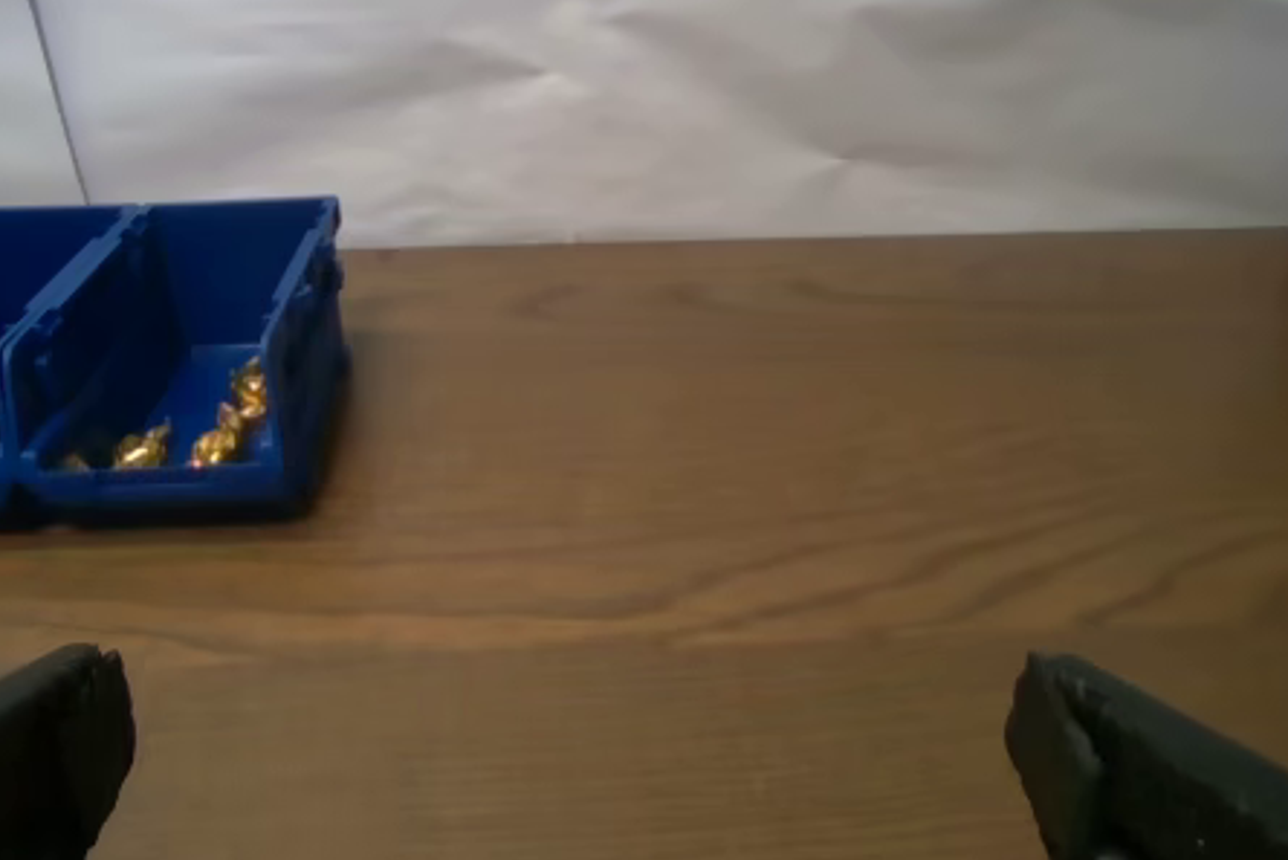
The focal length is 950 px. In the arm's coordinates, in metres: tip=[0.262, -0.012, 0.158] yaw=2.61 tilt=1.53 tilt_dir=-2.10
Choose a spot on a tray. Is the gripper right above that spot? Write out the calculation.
Tray: pixel (302, 311)
Where the gripper would land: below the image
Offset right in the image ≈ -0.122 m
Offset up in the image ≈ 0.279 m
Image right, in the arm's axes = (cos(yaw), sin(yaw)) = (cos(2.61), sin(2.61)) = (-0.862, 0.507)
Image up, in the arm's axes = (-sin(yaw), cos(yaw)) = (-0.507, -0.862)
Move = offset right * image right + offset up * image up = -0.122 * (-0.862, 0.507) + 0.279 * (-0.507, -0.862) = (-0.036, -0.302) m
New position = tip + move = (0.262, -0.012) + (-0.036, -0.302) = (0.226, -0.314) m
Distance to move = sqrt((-0.036)^2 + (-0.302)^2) = 0.304 m
Lined up (within 0.02 m)? 0.304 >= 0.02, so no
